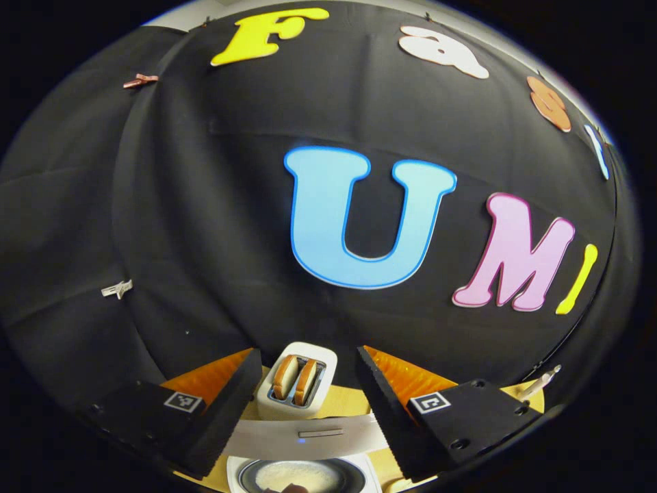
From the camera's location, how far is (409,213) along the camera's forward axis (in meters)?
0.402

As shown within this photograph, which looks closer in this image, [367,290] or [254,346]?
[367,290]

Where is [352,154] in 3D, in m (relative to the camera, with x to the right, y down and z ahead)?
(0.049, -0.201, 0.387)

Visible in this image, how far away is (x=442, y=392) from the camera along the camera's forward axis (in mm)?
66

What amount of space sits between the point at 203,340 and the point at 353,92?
866 mm

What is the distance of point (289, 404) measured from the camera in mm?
316

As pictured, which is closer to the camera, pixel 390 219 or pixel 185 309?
pixel 390 219

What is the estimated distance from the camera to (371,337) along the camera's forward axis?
1.600 ft

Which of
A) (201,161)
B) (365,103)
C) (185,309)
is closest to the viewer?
(365,103)

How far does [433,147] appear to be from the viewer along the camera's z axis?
1.162ft

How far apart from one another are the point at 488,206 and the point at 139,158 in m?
0.841

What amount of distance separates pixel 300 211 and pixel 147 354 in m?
0.767

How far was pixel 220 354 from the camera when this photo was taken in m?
0.578

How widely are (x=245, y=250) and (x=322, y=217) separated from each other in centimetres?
19.5

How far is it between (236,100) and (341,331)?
0.670 metres

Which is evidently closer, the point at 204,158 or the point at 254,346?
the point at 204,158

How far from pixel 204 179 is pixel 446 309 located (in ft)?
2.126

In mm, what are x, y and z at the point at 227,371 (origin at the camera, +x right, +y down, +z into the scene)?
(-56, 82, 96)

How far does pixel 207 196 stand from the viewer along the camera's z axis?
42.9 centimetres

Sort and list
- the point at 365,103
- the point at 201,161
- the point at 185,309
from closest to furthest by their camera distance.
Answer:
1. the point at 365,103
2. the point at 201,161
3. the point at 185,309

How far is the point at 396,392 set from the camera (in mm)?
80

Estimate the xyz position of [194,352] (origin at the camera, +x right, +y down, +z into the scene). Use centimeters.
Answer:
(-46.1, 42.2, 57.4)

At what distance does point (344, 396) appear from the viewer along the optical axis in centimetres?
48.0
